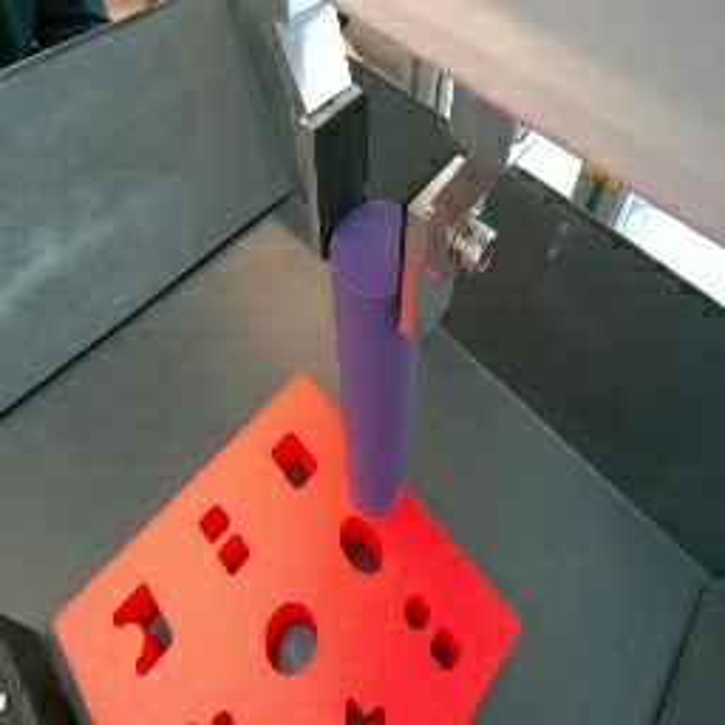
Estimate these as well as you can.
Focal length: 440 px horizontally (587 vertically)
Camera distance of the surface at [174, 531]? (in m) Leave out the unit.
0.330

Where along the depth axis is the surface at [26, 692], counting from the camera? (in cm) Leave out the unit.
27.7

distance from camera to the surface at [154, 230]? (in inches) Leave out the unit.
19.4

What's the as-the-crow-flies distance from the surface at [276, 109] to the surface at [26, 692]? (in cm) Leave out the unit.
48.6

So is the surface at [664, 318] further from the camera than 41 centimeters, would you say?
no

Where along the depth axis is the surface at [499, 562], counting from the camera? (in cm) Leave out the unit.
37.3

